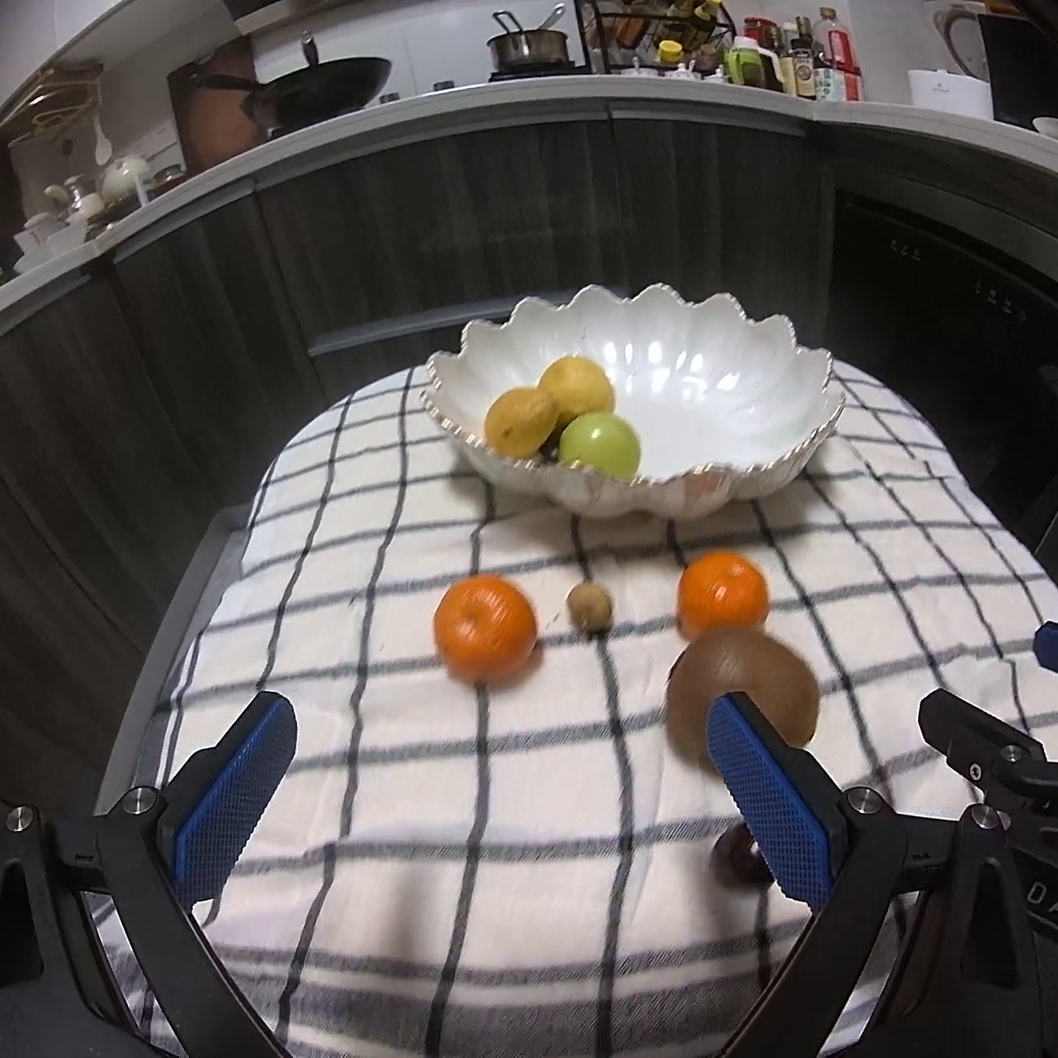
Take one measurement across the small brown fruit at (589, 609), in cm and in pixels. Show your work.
Real span ≈ 2.7 cm
Endpoints: (589, 582), (589, 637)
Apparent span = 637 - 582 = 55 px
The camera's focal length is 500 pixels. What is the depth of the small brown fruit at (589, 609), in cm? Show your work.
Depth = focal length · real span / apparent span = 500 · 2.7 / 55 = 24.5 cm
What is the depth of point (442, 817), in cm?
18.4
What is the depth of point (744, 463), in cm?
30.0
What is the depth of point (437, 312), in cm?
80.5
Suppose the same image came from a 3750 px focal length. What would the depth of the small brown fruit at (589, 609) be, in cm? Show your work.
Depth = focal length · real span / apparent span = 3750 · 2.7 / 55 = 184.1 cm
